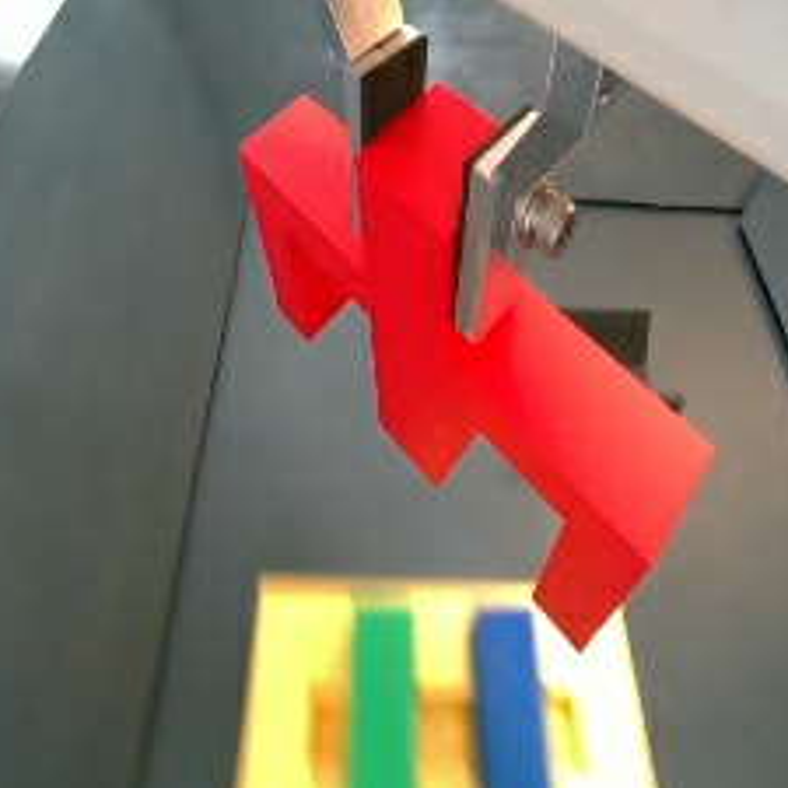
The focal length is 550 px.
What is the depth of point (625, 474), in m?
0.134
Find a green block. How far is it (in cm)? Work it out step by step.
Position in the image: (383, 695)
Opposite edges: (351, 707), (415, 707)
Apparent span = 415 - 351 = 64 px
Physical span ≈ 3.4 cm
Depth = focal length · physical span / apparent span = 550 · 3.4 / 64 = 29.2 cm
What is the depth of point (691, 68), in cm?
6.3
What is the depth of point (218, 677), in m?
0.375
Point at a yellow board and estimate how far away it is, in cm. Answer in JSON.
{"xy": [295, 712], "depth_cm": 31.7}
